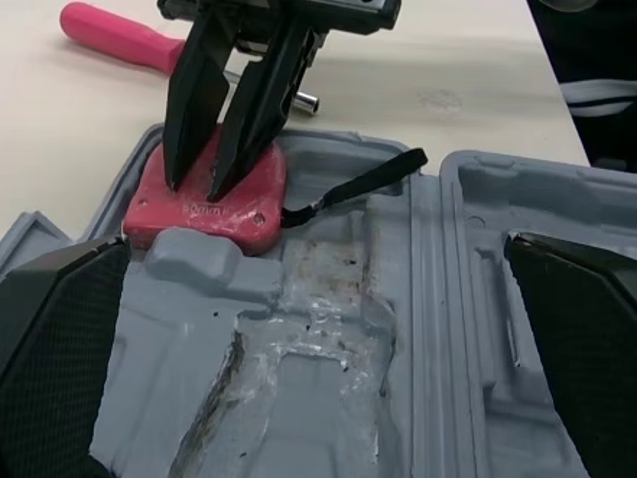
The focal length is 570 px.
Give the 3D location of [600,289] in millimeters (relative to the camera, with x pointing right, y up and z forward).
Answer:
(37, -7, 78)

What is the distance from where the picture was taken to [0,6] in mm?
381

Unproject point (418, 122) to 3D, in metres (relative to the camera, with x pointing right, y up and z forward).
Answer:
(0.051, 0.061, 0.297)

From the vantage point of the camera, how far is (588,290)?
8.1 cm

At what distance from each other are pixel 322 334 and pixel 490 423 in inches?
2.21

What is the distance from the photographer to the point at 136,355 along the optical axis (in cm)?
17.3

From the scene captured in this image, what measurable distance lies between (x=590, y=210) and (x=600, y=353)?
177 millimetres

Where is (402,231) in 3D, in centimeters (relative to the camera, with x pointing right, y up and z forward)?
(3.1, 0.3, 21.8)

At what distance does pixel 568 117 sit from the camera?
0.312m

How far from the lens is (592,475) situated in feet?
0.267

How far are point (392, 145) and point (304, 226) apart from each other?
0.055 metres

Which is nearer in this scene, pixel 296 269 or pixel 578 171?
pixel 296 269

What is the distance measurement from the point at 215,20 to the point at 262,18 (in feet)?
0.060

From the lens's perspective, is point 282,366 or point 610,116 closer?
point 282,366

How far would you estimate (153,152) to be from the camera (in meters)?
0.233

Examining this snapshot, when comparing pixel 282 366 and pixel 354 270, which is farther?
pixel 354 270

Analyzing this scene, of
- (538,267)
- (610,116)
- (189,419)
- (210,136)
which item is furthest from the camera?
(610,116)

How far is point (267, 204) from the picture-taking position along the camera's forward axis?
0.215 m

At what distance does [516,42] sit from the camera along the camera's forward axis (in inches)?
14.75

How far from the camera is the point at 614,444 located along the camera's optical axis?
7.6cm

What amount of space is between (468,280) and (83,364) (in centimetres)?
14.6

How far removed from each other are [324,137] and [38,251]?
0.124 meters

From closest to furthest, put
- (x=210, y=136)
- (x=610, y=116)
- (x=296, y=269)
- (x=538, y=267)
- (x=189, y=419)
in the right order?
1. (x=538, y=267)
2. (x=189, y=419)
3. (x=296, y=269)
4. (x=210, y=136)
5. (x=610, y=116)
